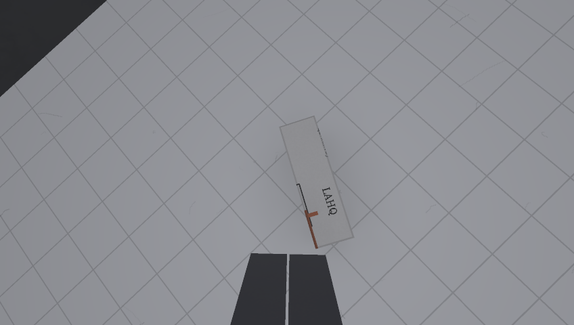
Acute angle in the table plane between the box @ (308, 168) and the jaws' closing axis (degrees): 72
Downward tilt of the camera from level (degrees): 78
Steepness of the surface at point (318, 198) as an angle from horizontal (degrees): 0
